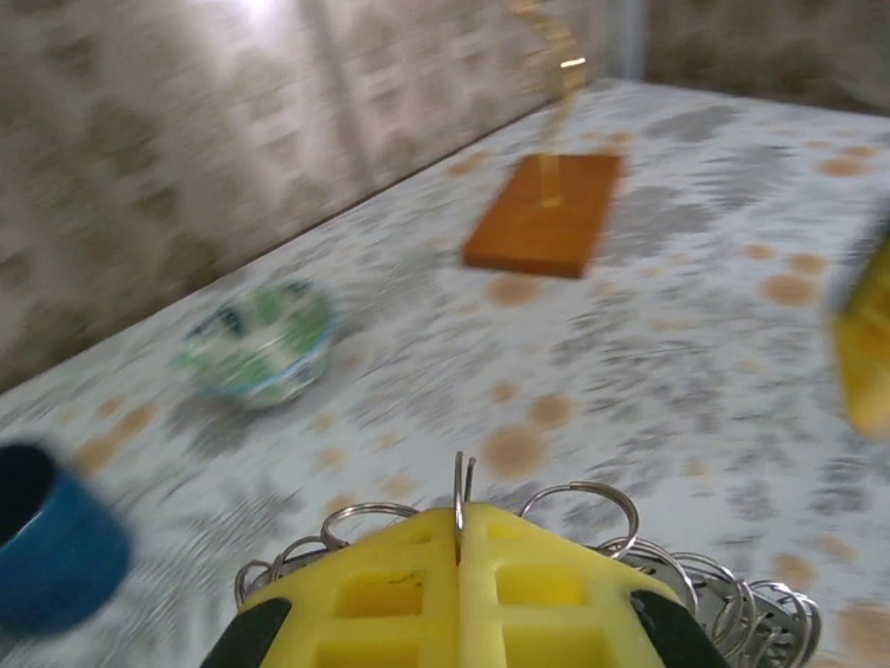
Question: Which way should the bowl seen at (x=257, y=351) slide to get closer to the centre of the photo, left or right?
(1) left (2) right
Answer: 2

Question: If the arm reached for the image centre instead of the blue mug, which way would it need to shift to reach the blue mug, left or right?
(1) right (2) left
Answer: 2

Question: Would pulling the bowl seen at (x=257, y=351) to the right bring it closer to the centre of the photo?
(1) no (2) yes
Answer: 2

